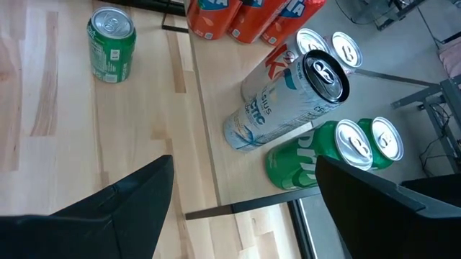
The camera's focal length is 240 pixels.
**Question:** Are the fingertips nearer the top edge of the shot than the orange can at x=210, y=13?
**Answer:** no

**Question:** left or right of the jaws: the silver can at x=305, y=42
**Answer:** right

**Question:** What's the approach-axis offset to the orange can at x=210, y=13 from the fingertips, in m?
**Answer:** 0.245m

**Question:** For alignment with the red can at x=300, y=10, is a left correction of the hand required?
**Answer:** no

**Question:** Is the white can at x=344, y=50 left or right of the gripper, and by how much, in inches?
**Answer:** right by 5.4in

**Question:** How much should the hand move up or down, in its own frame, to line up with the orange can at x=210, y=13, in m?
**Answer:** up by 0.087m

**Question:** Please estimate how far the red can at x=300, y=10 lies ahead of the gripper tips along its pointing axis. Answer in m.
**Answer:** 0.293m

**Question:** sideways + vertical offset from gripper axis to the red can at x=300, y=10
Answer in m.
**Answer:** right by 0.095m / up by 0.096m

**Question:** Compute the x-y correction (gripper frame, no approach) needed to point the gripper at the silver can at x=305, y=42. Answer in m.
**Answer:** right by 0.076m / up by 0.052m

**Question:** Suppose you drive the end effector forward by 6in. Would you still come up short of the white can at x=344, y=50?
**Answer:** yes

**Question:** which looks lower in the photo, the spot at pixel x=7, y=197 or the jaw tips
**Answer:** the spot at pixel x=7, y=197

